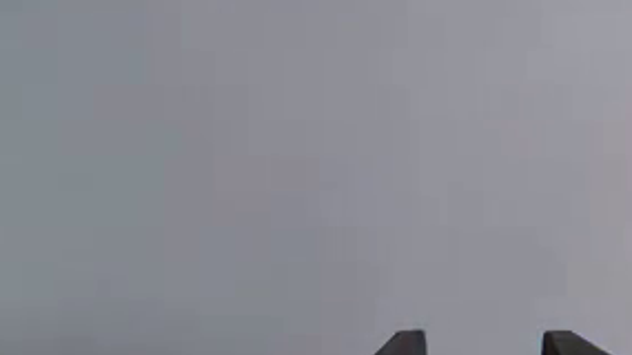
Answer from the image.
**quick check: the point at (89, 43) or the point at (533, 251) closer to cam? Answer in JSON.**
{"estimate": "point at (89, 43)"}

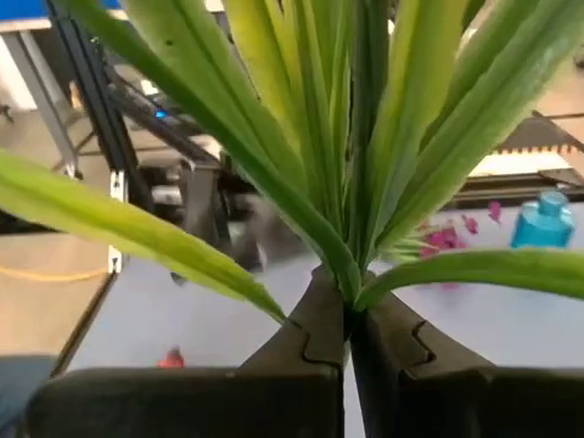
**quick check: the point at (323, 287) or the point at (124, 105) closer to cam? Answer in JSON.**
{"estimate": "point at (323, 287)"}

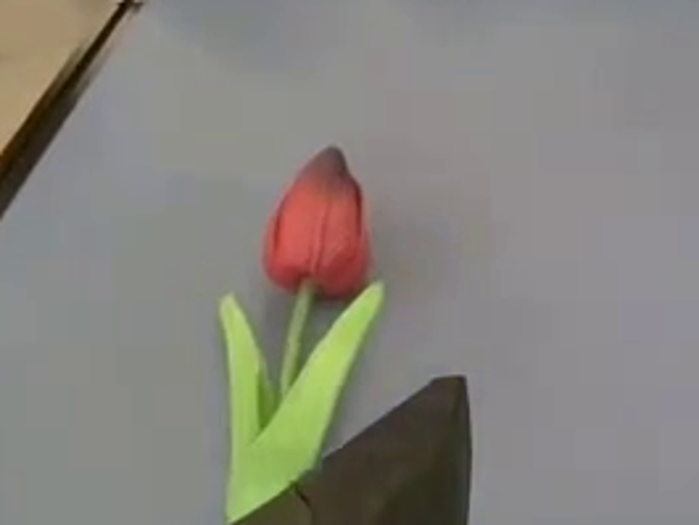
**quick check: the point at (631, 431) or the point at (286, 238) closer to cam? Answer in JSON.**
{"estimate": "point at (631, 431)"}

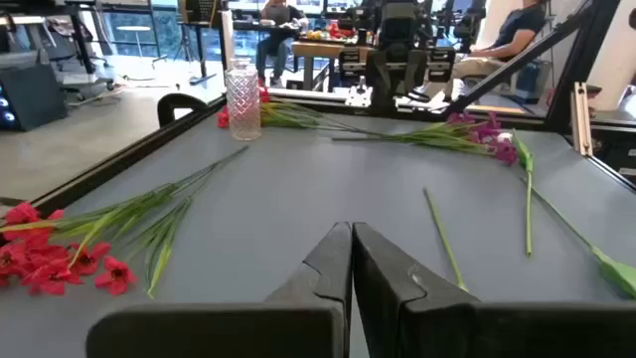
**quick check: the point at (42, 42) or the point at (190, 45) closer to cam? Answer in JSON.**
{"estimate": "point at (42, 42)"}

